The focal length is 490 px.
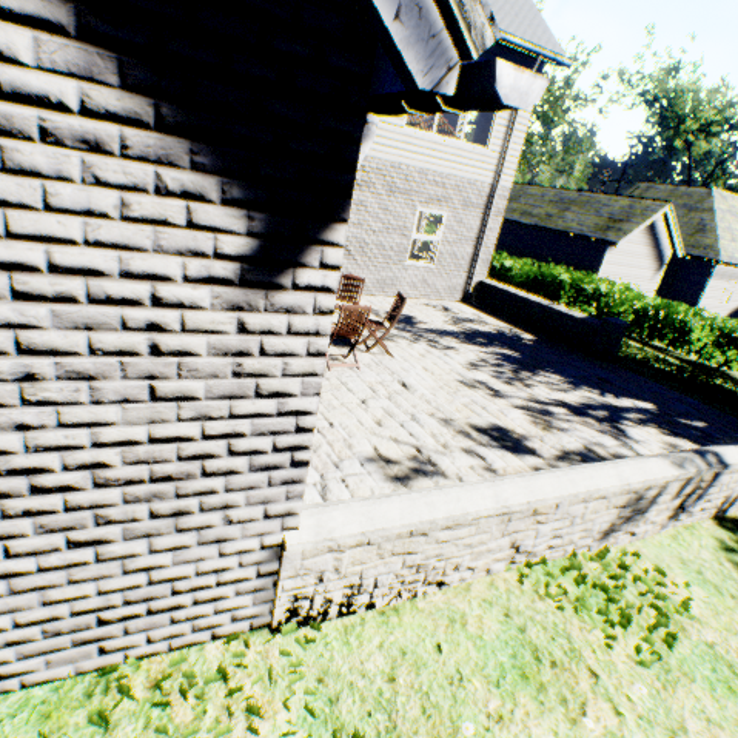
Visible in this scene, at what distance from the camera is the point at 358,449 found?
230 inches

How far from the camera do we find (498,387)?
8.87 metres

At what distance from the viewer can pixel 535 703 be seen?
3162 mm

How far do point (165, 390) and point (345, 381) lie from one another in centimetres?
547

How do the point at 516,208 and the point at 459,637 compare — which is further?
the point at 516,208

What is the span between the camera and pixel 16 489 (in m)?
2.19

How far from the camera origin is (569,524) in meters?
4.50

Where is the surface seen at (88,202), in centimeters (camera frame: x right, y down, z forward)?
(-109, -64, 192)

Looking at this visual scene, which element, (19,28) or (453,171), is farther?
(453,171)

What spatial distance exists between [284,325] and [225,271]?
0.40m

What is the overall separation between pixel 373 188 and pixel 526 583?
11.1m

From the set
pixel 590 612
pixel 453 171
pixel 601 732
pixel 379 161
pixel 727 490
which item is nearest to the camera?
pixel 601 732

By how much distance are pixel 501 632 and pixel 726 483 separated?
3.82m

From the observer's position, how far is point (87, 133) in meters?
1.84

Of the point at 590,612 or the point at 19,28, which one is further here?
the point at 590,612

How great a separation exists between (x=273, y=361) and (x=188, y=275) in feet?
1.97

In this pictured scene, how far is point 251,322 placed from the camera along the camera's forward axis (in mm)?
2415

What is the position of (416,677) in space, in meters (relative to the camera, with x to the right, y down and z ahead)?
(0.31, 2.05, 3.19)

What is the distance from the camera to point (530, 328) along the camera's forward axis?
14069 millimetres

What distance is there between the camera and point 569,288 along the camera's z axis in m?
23.2

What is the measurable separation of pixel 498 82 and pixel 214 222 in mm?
1251

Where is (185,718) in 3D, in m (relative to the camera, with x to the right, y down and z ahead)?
(-1.03, 1.96, 2.65)

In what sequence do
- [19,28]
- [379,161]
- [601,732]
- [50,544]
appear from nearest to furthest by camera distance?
[19,28]
[50,544]
[601,732]
[379,161]
